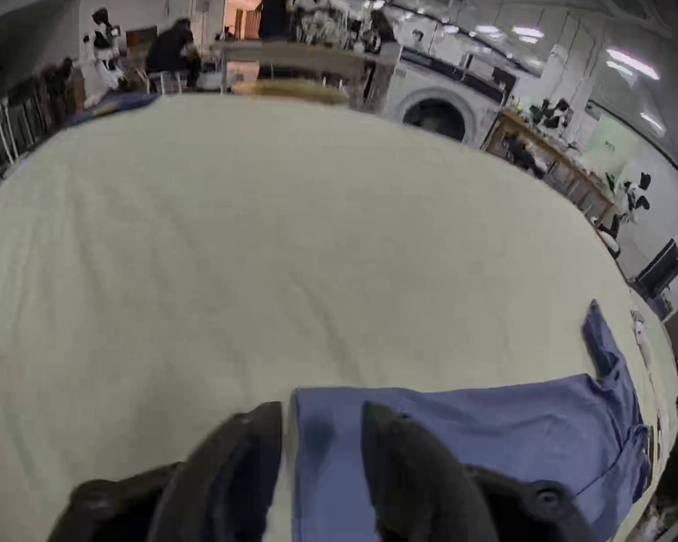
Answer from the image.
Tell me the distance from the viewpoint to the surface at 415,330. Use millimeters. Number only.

206

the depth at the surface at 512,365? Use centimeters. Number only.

20.8

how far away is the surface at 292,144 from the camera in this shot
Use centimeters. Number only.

38.0

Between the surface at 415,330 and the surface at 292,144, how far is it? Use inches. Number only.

13.5

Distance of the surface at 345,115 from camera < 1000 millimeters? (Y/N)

Y

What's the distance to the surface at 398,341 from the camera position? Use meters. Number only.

0.195

